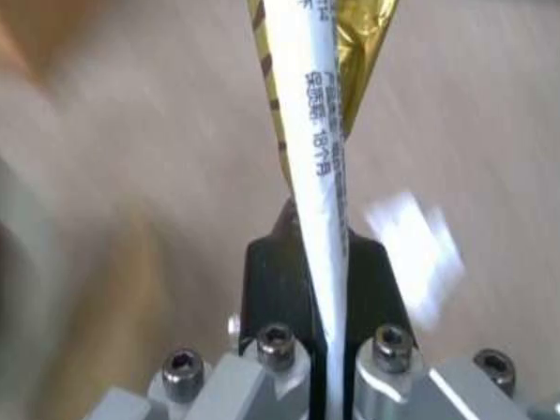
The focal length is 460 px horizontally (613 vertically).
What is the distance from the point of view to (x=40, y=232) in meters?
0.610

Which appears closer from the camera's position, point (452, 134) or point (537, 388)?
point (537, 388)

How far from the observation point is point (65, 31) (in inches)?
28.09

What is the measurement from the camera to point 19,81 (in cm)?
74.7

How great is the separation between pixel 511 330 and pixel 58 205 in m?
0.578

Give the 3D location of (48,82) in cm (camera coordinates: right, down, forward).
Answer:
(-36.8, -15.2, 71.3)

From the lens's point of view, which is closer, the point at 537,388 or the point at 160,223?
the point at 537,388

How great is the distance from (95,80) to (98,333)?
1.116ft

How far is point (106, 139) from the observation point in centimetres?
66.3

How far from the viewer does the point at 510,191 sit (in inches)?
21.35

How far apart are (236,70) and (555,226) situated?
44.0 cm

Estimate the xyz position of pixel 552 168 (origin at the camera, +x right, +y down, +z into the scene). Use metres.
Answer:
(0.321, -0.037, 0.548)

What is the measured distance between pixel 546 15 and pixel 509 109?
0.140 meters

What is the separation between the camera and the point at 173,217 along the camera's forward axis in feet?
1.929

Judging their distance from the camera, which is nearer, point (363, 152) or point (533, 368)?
point (533, 368)

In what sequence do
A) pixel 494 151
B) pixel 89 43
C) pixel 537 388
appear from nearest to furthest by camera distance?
1. pixel 537 388
2. pixel 494 151
3. pixel 89 43

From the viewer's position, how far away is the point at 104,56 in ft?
2.408

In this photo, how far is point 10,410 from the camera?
1.679 ft

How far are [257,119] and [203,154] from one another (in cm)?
8.3

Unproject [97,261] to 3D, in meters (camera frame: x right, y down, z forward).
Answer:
(-0.236, 0.049, 0.578)

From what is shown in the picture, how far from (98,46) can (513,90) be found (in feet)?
2.049

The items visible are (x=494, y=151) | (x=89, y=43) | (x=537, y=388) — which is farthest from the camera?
(x=89, y=43)

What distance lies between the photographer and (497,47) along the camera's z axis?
63.2 cm
